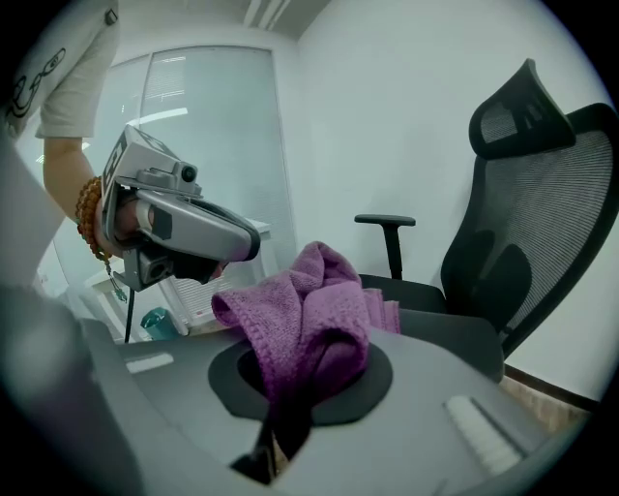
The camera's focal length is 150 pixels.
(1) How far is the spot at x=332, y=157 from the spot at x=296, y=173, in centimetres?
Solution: 37.2 cm
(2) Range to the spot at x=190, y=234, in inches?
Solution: 2.8 in
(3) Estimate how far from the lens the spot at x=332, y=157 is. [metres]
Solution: 1.172 m
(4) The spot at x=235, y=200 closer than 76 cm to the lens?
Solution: no
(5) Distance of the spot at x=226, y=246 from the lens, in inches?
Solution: 3.2 in
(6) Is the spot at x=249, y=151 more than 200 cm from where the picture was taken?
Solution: no
